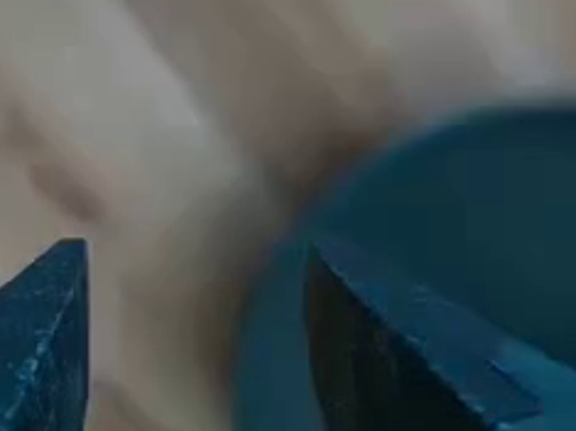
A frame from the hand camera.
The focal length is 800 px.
Prompt: How far is the surface at (116, 295) from me, looking through this camera?
Response: About 27.4 centimeters from the camera.

Prompt: Check whether the distance from the camera to the surface at (285, 62) is below 13 centimeters.
Response: No.

Prompt: Identify the one closer to the camera: the surface at (552, 233) or the surface at (359, 64).
Response: Going with the surface at (359, 64).

Prompt: How far is the surface at (552, 233) away from the surface at (359, 64)?
Response: Somewhere around 10.5 centimeters.

